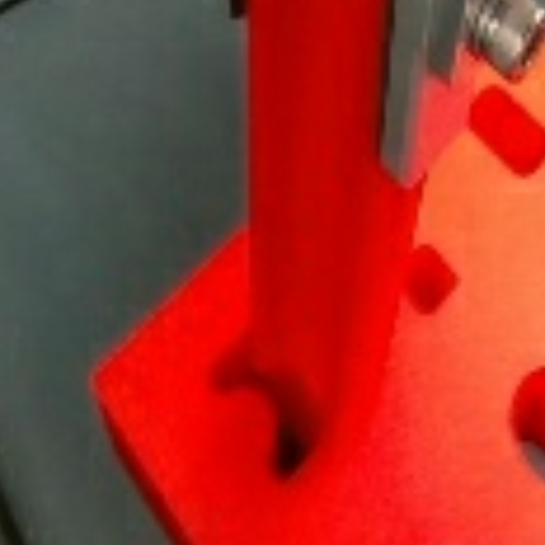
The actual distance between the point at <411, 472> and the point at <270, 331> is close to 6.4 cm.
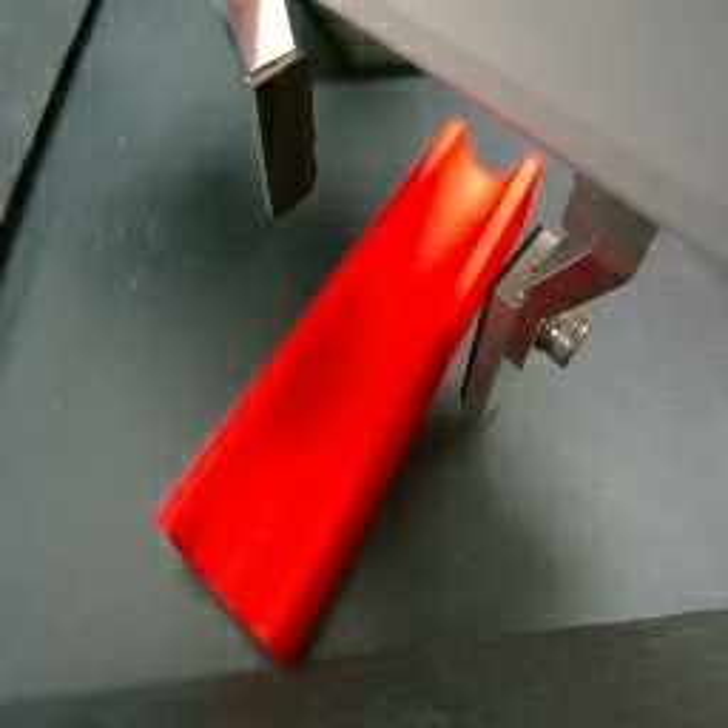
The actual distance between the point at <118, 268> and the point at <405, 197> is close to 11.3 cm.
